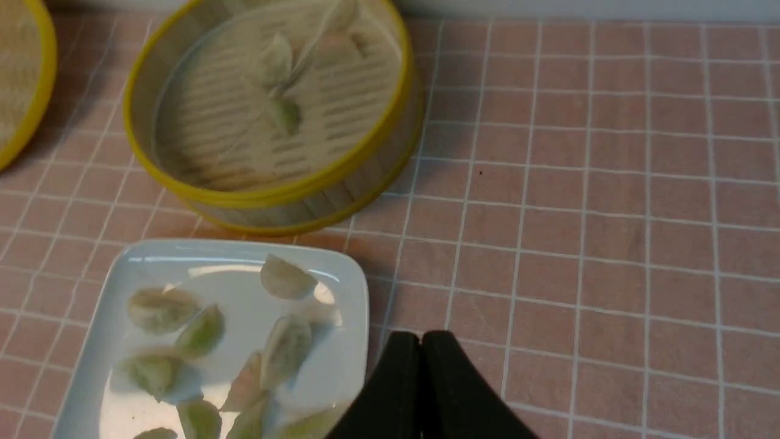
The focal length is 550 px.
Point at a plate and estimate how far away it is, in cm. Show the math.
Location: (212, 269)
Edges: (210, 240), (210, 402)
Size in the image = 402 − 240 = 162 px
True size ≈ 13.5 cm
Depth = focal length × true size / size in the image = 550 × 13.5 / 162 = 45.8 cm
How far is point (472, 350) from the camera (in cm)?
42.8
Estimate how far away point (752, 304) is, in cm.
41.1
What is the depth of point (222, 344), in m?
0.46
